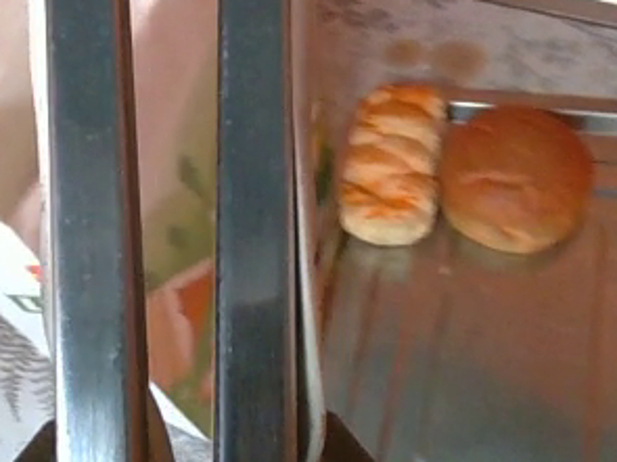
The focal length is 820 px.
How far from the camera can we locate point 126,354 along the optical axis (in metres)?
0.073

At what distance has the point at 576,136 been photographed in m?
0.532

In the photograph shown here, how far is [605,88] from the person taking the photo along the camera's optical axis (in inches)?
23.23

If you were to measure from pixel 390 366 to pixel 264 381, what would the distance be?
1.471ft

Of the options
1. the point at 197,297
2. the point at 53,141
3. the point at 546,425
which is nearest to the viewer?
the point at 53,141

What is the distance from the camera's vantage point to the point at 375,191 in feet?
1.729

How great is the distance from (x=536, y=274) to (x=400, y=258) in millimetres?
82

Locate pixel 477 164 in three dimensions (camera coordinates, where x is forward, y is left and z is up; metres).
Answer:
(0.524, -0.102, 0.042)

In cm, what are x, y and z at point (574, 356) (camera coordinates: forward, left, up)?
(50.6, -15.0, -7.1)

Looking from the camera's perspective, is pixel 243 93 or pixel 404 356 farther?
pixel 404 356

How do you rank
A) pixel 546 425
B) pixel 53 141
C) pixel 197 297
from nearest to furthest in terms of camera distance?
1. pixel 53 141
2. pixel 197 297
3. pixel 546 425

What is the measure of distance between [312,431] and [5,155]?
37.0 cm

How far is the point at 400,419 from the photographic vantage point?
1.643 ft

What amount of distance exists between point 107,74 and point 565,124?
0.500 meters

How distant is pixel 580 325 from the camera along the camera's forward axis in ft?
1.688

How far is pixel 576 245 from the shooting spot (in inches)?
21.19

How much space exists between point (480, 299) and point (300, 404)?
0.463 meters

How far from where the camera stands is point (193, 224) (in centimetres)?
40.4

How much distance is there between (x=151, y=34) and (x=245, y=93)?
260mm

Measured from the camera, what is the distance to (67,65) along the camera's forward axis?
0.074m

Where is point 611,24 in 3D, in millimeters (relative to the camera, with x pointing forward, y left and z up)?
(620, -215, 150)
